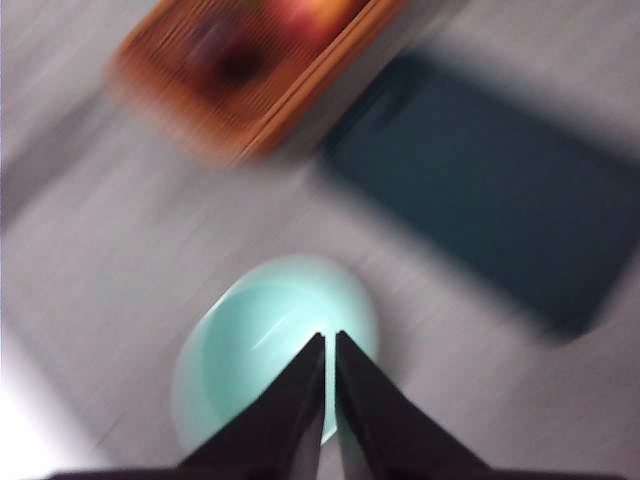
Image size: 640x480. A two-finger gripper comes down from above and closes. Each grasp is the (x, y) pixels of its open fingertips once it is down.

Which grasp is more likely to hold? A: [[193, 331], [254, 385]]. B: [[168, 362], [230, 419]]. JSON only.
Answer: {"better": "A", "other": "slips"}

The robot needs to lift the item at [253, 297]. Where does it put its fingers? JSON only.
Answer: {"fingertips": [[188, 330], [259, 375]]}

